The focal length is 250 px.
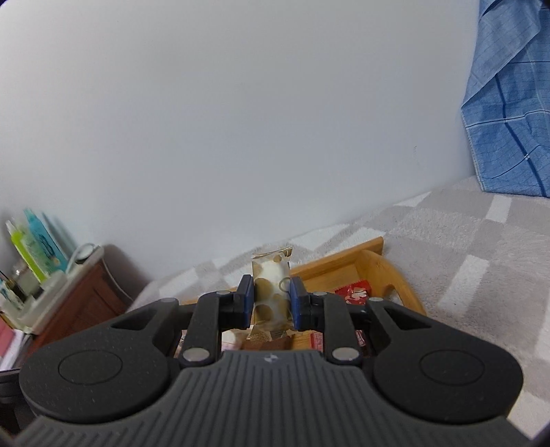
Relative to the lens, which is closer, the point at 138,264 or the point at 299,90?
the point at 299,90

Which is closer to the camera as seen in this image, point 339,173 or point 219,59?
point 219,59

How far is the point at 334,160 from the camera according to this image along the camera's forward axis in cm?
41.4

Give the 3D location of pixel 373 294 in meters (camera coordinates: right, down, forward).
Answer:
(0.101, 0.075, 0.234)

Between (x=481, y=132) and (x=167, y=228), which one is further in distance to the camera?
(x=167, y=228)

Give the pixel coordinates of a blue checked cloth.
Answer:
[509, 103]

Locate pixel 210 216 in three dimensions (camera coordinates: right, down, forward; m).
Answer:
(-0.118, -0.005, 0.483)

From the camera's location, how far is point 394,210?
398mm

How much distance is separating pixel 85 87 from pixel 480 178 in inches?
29.81

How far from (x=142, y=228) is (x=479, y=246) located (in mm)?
598

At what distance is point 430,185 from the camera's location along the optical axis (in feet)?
1.37

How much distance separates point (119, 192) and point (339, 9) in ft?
1.75

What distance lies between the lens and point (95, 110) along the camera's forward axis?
0.39 m

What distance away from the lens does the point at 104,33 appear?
1.005 feet

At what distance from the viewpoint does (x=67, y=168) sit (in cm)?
44.9

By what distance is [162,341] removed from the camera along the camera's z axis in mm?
67

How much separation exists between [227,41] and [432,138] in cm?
38.1

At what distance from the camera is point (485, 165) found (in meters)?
0.32
